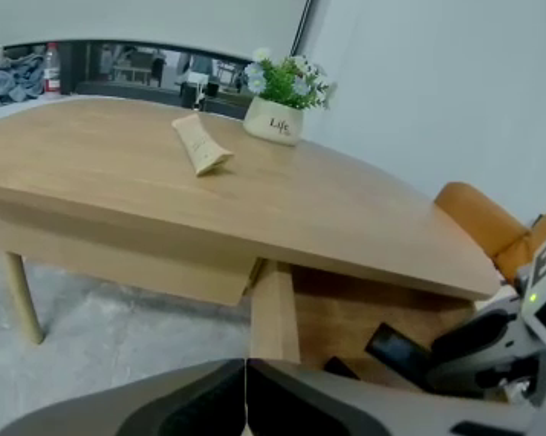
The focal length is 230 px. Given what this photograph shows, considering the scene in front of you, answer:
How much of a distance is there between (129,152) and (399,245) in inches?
13.39

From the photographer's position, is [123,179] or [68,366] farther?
[68,366]

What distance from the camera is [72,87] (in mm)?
710

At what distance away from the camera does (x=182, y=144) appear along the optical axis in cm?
30.9

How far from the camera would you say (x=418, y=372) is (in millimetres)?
199

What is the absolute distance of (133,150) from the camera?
247mm

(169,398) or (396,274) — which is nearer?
(169,398)

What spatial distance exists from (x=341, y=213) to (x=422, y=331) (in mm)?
239

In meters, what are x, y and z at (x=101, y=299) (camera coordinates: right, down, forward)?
(-0.449, 0.209, 0.483)

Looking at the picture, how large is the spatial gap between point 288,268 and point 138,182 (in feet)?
0.55

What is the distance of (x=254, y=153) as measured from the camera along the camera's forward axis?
0.37 metres

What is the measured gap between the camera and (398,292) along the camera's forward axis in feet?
1.19

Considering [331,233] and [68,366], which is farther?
[68,366]

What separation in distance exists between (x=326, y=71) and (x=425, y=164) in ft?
1.70

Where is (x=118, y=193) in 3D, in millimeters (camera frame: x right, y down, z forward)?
(-127, -23, 167)

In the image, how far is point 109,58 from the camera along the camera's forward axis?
93.2 centimetres

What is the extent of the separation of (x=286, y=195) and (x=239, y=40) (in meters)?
0.72

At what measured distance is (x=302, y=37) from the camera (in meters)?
0.69

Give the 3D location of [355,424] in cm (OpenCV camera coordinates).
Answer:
(2.5, 5.6, 4.9)

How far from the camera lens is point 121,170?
19.9cm

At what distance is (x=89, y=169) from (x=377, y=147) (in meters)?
0.84

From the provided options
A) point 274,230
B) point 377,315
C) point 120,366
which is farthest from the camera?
point 120,366

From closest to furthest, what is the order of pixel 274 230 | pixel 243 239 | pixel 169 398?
pixel 169 398 < pixel 243 239 < pixel 274 230
